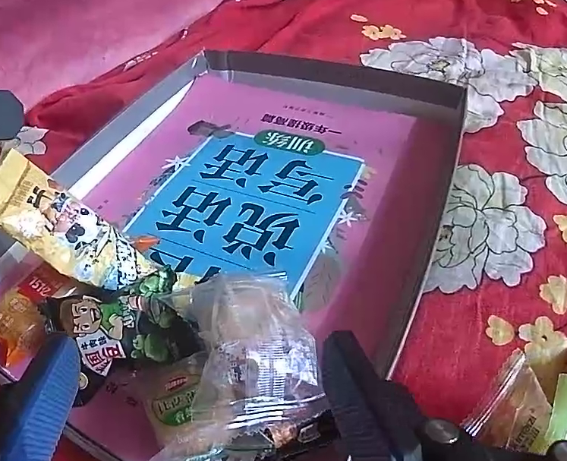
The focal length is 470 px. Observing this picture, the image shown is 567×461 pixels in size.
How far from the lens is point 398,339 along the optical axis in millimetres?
178

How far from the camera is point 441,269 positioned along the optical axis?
23.8 cm

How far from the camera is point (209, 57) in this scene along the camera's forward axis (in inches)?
14.88

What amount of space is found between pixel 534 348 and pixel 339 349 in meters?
0.14

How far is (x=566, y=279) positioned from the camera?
0.696 ft

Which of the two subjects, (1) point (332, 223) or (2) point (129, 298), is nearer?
(2) point (129, 298)

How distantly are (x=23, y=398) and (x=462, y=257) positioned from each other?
219 millimetres

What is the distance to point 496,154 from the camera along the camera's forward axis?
297 millimetres

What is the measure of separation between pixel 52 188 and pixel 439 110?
0.852ft

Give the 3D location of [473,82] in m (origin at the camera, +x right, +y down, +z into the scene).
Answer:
(0.164, -0.121, 0.357)

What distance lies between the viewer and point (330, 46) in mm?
418

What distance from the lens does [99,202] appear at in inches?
11.40

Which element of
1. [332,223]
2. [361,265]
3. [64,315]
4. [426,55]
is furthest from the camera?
[426,55]

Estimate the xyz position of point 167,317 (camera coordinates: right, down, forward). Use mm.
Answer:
(-50, 38, 197)

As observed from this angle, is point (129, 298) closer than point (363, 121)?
Yes

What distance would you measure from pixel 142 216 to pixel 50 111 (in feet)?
0.60

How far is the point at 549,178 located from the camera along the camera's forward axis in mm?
272
